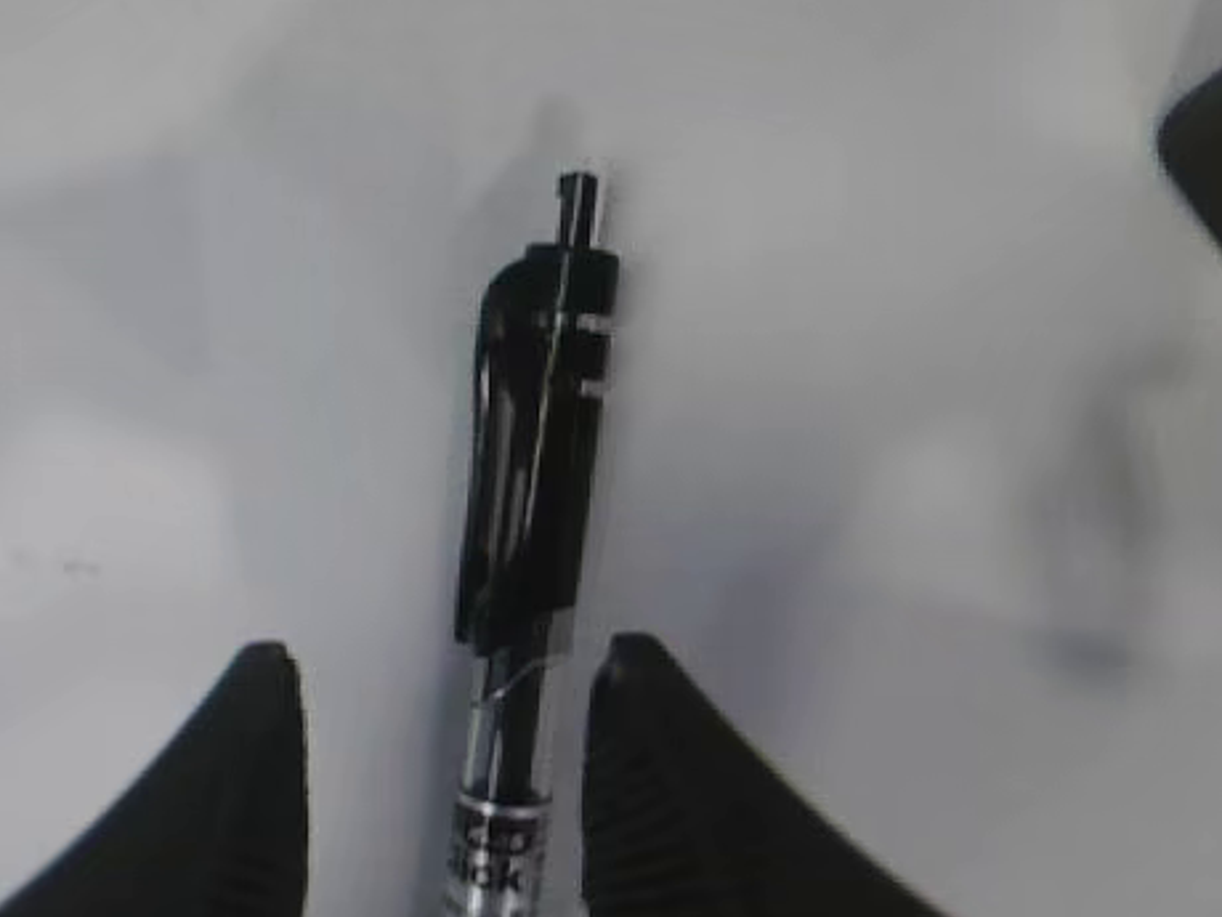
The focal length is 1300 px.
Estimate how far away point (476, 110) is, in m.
0.162
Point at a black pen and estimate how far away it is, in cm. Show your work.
Pixel: (543, 336)
Opposite edges: (454, 626), (567, 640)
Size in the image = √((567 - 454)² + (640 - 626)²) = 114 px
Actual size ≈ 1.4 cm
Distance = focal length × actual size / size in the image = 1300 × 1.4 / 114 = 16.0 cm
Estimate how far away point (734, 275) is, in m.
0.163
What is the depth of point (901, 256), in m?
0.164
